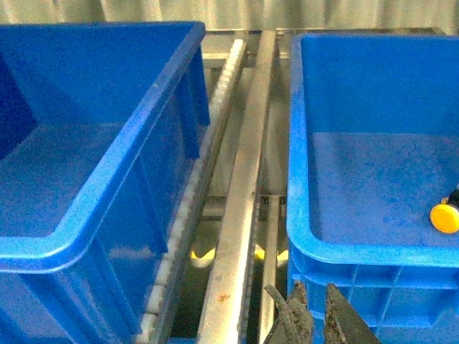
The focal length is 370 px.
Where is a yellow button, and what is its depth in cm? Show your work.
Position in the image: (446, 216)
Endpoints: (445, 204), (445, 233)
Size in pixels = 233 - 204 = 29 px
True size ~ 3.7 cm
Depth = focal length * true size / size in pixels = 370 * 3.7 / 29 = 47.2 cm
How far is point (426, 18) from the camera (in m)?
1.157
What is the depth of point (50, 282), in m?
0.260
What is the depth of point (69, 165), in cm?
60.4
